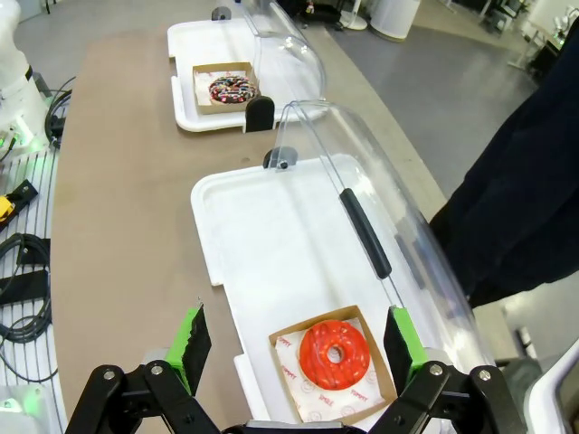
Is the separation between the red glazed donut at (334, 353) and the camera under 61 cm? yes
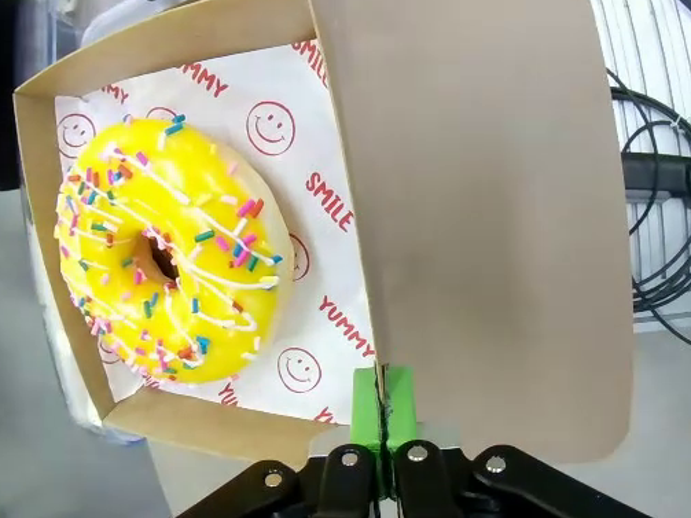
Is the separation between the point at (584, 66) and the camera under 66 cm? yes
